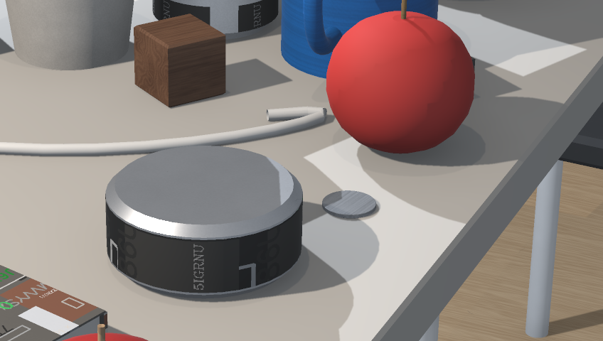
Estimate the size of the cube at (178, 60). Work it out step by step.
Physical span ≈ 4.8 cm
Opposite edges: (135, 61), (226, 59)
Apparent span = sqrt((226 - 135)^2 + (61 - 59)^2) = 91 px
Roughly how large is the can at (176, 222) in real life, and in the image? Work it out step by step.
Physical span ≈ 8.3 cm
Opposite edges: (106, 222), (301, 222)
Apparent span = 301 - 106 = 195 px
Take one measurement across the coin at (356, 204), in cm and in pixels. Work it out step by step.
Physical span ≈ 2.5 cm
Opposite edges: (322, 204), (375, 204)
Apparent span = 375 - 322 = 53 px
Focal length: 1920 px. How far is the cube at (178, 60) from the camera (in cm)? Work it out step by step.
Distance = focal length * physical span / apparent span = 1920 * 4.8 / 91 = 101.3 cm
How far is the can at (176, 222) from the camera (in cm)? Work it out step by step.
Distance = focal length * physical span / apparent span = 1920 * 8.3 / 195 = 81.7 cm
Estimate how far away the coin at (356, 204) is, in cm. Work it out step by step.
Distance = focal length * physical span / apparent span = 1920 * 2.5 / 53 = 90.6 cm
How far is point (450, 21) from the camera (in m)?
1.099
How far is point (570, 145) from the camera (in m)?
1.781
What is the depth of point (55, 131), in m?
0.953
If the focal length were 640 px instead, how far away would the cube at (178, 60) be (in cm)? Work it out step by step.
Distance = focal length * physical span / apparent span = 640 * 4.8 / 91 = 33.8 cm
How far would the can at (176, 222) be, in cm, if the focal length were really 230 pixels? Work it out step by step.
Distance = focal length * physical span / apparent span = 230 * 8.3 / 195 = 9.8 cm
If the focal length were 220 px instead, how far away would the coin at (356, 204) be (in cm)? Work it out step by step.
Distance = focal length * physical span / apparent span = 220 * 2.5 / 53 = 10.4 cm
